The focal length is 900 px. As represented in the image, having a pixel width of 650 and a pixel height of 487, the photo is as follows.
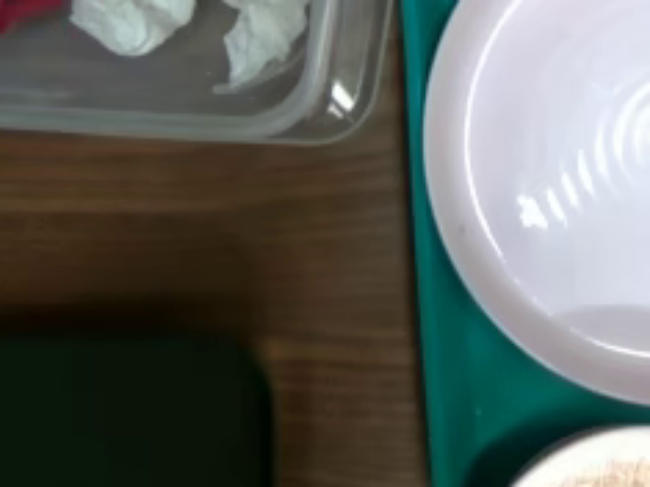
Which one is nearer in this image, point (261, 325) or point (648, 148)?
point (648, 148)

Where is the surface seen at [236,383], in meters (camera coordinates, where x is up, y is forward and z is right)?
(-0.049, 0.331, -0.029)

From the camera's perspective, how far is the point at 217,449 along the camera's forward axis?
333 mm

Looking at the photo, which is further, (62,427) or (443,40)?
(62,427)

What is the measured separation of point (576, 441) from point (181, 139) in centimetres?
17.1

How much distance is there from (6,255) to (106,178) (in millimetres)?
44

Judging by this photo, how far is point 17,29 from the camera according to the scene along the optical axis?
0.330 m

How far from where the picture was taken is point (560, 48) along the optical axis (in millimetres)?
304

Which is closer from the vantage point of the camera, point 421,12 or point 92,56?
point 421,12

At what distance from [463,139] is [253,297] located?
94mm

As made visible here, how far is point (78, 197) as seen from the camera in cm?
33.6

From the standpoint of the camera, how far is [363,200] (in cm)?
32.5

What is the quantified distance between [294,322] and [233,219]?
0.042 m

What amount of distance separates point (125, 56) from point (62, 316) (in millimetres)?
94

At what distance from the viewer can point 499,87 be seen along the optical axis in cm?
30.7

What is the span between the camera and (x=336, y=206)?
32.7 cm

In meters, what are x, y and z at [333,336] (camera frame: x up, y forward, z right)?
(-0.033, 0.330, 0.004)

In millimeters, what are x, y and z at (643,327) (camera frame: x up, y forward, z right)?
(-30, 309, 114)

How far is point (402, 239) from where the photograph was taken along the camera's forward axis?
0.325m

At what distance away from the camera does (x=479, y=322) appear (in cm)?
31.9

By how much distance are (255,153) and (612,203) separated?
128mm
